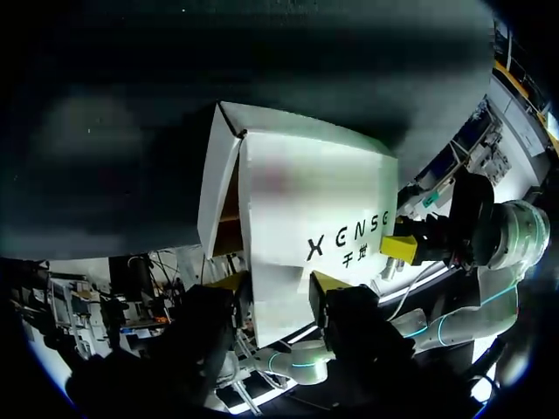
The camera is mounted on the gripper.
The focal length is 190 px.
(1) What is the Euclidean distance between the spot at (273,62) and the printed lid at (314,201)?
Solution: 9 centimetres
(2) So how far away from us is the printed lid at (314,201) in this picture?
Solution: 11 centimetres
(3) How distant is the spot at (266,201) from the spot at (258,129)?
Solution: 4 centimetres
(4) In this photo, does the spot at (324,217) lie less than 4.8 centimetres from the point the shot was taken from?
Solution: No
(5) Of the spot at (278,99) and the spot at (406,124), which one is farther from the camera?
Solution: The spot at (406,124)
